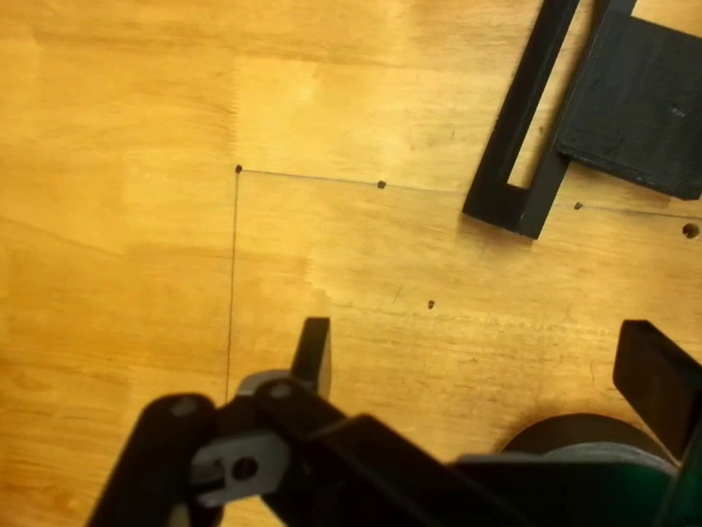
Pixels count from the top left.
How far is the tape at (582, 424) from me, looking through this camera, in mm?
331 millimetres.
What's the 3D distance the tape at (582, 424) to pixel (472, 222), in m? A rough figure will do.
0.15 metres.
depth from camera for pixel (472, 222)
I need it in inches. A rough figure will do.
14 inches.
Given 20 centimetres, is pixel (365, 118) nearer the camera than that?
No.
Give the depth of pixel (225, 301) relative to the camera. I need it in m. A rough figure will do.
0.39 metres.
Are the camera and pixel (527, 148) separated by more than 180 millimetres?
Yes.
